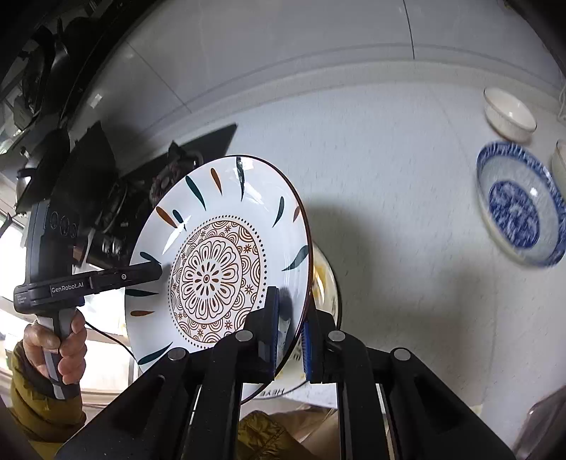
camera depth of pixel (x=357, y=326): 19.3 cm
pixel (x=406, y=274) camera depth: 19.3 cm
pixel (x=246, y=105) z distance from camera: 46.0 cm
